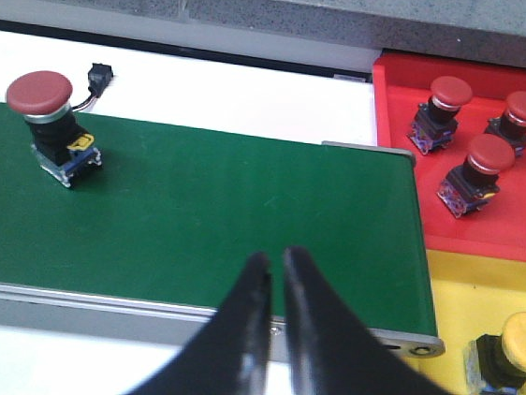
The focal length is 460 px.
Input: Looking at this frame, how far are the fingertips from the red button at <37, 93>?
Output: The fingertips are 0.226 m from the red button at <37, 93>.
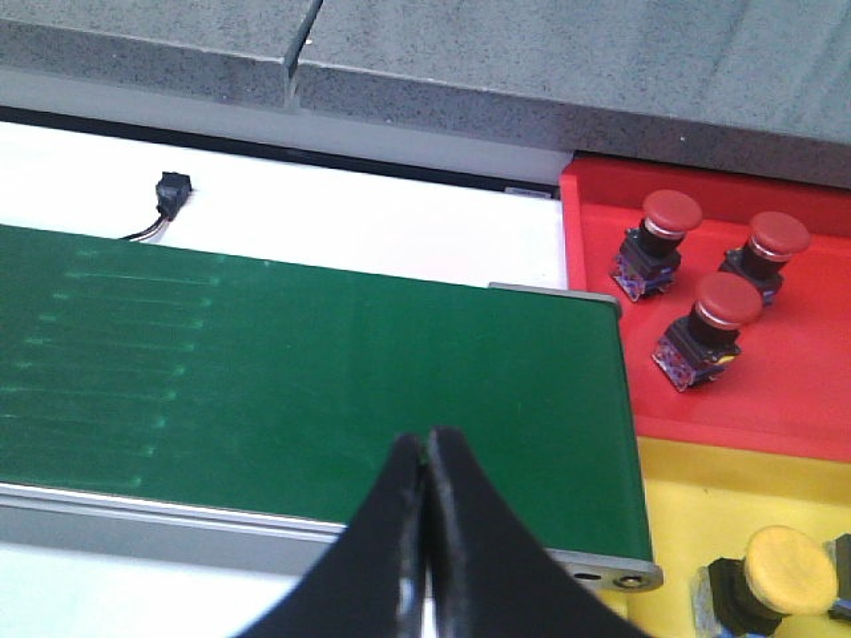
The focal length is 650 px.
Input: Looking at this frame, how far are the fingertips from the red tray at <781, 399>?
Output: The fingertips are 0.389 m from the red tray at <781, 399>.
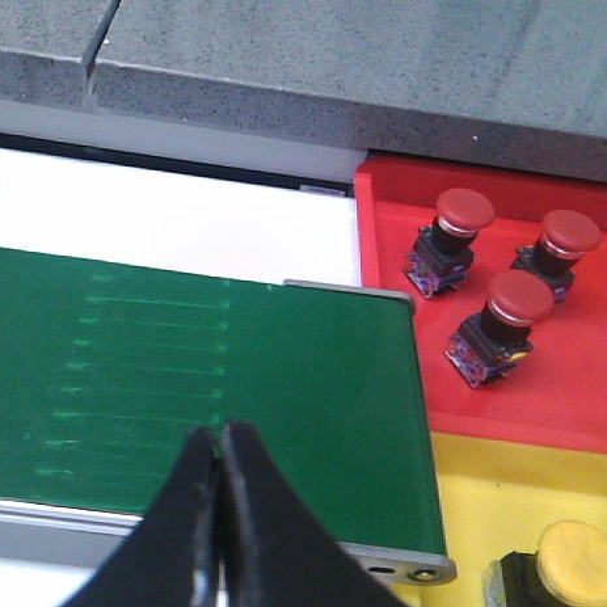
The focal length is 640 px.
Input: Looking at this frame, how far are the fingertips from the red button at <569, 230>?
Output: The fingertips are 0.388 m from the red button at <569, 230>.
